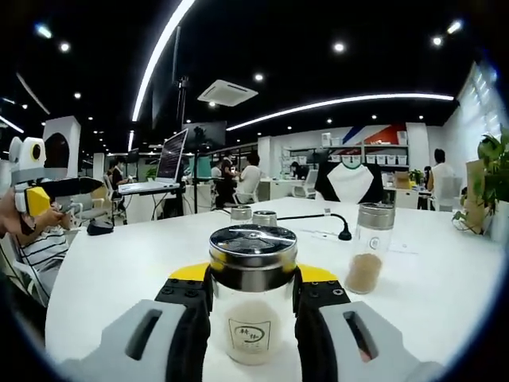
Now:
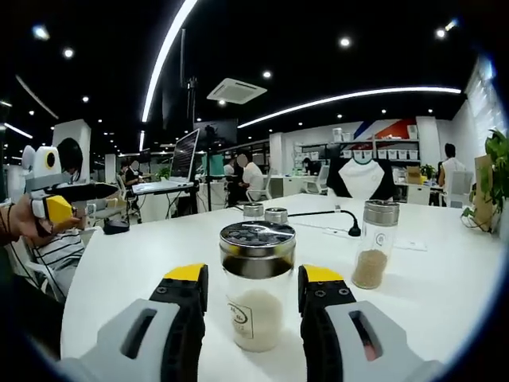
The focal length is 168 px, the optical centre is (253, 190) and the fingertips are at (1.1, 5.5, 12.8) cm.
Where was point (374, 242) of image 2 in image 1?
[368, 246]
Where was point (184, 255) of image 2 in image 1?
[172, 258]
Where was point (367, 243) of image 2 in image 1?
[361, 246]
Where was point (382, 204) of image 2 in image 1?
[376, 207]
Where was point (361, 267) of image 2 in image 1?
[354, 271]
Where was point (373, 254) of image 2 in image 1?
[366, 258]
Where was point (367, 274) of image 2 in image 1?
[361, 278]
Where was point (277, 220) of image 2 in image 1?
[266, 223]
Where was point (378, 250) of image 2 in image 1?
[372, 254]
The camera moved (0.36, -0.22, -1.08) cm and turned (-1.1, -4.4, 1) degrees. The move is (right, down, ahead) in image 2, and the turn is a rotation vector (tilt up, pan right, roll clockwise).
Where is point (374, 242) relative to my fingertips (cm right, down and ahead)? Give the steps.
In image 1: (368, 246)
Lens distortion: too large to triangulate
Depth ≈ 16.6 cm
Right of the camera ≈ 15.6 cm
Down from the camera ≈ 6.6 cm
Offset = (right, down, depth) - fingertips = (15.6, 6.6, 16.6) - (1.1, 5.5, 12.8) = (14.5, 1.1, 3.8) cm
Between the fingers? no
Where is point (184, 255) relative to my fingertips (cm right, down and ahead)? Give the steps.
In image 1: (172, 258)
Lens distortion: too large to triangulate
Depth ≈ 30.8 cm
Right of the camera ≈ -14.1 cm
Down from the camera ≈ 13.3 cm
Offset = (right, down, depth) - fingertips = (-14.1, 13.3, 30.8) - (1.1, 5.5, 12.8) = (-15.2, 7.8, 18.0) cm
Between the fingers? no
